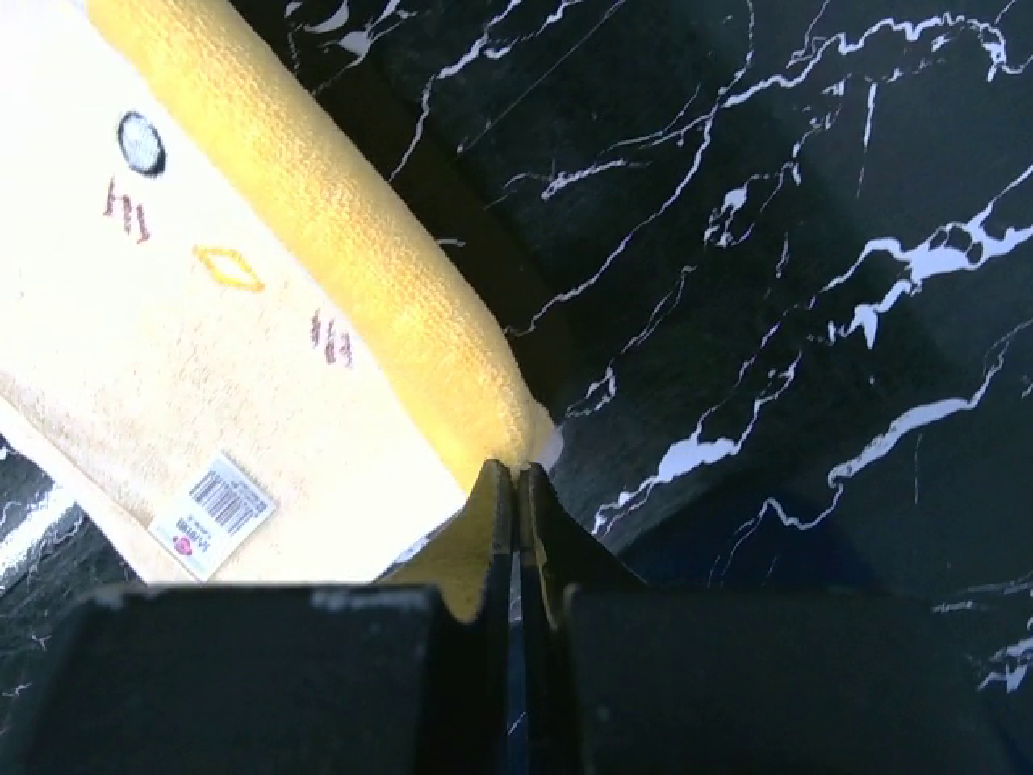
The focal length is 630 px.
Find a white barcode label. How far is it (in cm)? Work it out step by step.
Position in the image: (210, 520)
Edges: (188, 493), (239, 544)
Span in the image = sqrt((239 - 188)**2 + (544 - 493)**2) = 72 px
Actual span ~ 2.7 cm
Depth = focal length * actual span / span in the image = 630 * 2.7 / 72 = 23.6 cm
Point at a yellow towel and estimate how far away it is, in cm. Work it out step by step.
Position in the image: (436, 339)
Edges: (287, 247), (378, 174)
Span in the image = sqrt((378 - 287)**2 + (247 - 174)**2) = 117 px
Actual span ~ 2.8 cm
Depth = focal length * actual span / span in the image = 630 * 2.8 / 117 = 15.1 cm
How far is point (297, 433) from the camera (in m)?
0.223
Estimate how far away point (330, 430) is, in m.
0.222
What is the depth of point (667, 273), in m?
0.204
